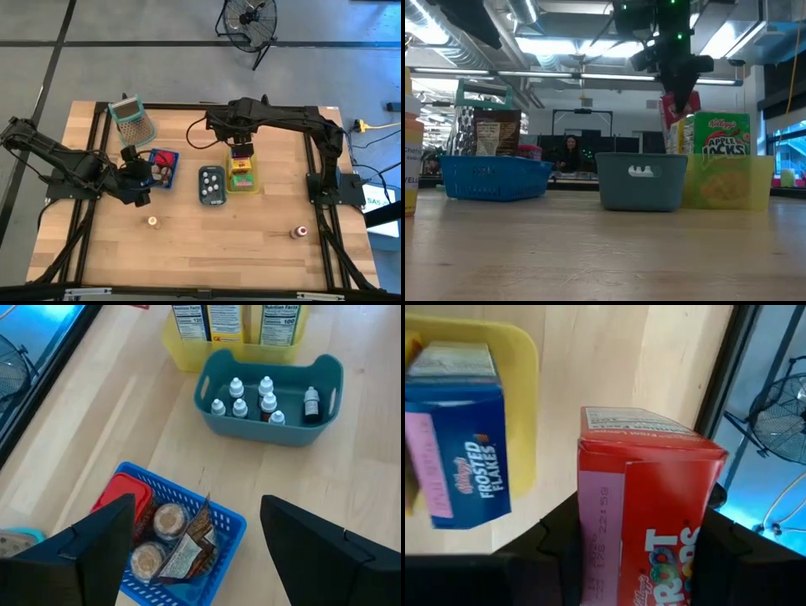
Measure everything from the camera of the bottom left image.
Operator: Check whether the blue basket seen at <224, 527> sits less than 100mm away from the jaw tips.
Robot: Nope.
